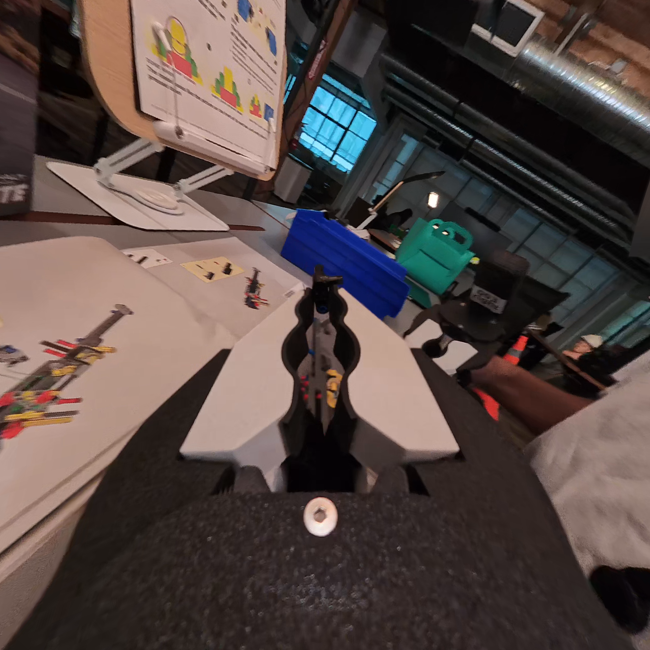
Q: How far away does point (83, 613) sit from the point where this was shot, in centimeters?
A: 4.0
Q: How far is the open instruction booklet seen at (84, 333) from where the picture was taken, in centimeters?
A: 20.5
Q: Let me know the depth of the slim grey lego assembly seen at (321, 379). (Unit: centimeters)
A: 17.6
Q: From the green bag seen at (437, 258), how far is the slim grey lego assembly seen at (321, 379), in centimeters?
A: 137.8
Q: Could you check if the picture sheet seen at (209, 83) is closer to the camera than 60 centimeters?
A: yes
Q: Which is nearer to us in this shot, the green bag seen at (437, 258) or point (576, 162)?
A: green bag seen at (437, 258)
